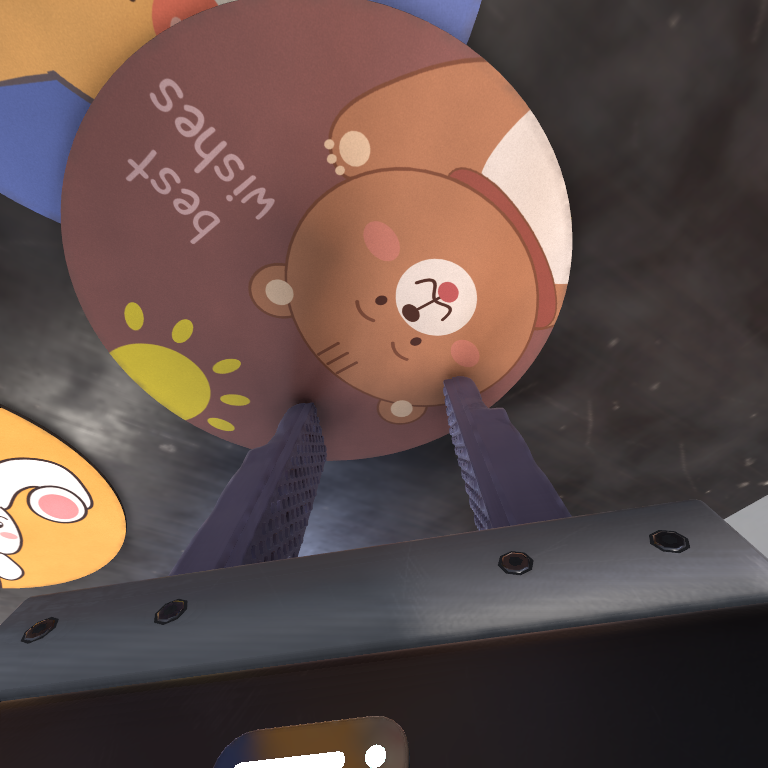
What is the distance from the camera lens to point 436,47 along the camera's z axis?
11.1 centimetres

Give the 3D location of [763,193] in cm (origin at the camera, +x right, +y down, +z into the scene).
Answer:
(11.6, -5.8, 14.2)

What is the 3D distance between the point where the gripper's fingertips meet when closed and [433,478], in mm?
54

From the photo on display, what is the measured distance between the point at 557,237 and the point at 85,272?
0.146 m

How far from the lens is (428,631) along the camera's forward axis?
0.186ft

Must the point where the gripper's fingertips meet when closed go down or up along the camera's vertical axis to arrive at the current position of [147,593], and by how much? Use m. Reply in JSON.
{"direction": "down", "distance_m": 0.019}

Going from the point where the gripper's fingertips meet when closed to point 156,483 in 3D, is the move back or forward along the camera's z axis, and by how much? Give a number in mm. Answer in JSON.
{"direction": "forward", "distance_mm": 29}

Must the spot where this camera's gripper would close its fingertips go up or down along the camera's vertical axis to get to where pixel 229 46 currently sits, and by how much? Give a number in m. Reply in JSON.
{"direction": "up", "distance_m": 0.092}

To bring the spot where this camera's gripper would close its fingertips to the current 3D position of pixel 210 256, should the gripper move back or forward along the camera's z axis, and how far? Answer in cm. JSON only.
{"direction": "back", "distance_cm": 4.3}

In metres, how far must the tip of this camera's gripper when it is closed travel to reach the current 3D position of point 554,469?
0.093

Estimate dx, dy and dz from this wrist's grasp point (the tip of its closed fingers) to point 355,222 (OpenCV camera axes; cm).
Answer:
(-0.8, -6.1, -4.8)

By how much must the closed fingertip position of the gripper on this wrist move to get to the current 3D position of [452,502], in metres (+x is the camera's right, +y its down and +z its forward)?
(0.035, 0.046, 0.050)

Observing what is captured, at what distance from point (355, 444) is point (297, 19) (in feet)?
0.475

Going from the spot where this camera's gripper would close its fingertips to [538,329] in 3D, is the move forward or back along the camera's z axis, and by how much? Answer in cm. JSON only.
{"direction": "back", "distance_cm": 1.9}

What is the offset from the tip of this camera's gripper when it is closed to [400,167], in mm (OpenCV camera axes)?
(5, -73, -57)

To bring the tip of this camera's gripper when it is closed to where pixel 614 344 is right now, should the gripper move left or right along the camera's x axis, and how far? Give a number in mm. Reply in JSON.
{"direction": "right", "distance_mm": 87}

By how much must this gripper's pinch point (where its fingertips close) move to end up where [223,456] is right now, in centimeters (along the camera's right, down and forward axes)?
(-7.0, 1.8, 2.0)

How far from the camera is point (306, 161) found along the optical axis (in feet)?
0.413

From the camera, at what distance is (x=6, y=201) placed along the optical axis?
0.133 meters

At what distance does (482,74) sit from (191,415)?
0.496 ft
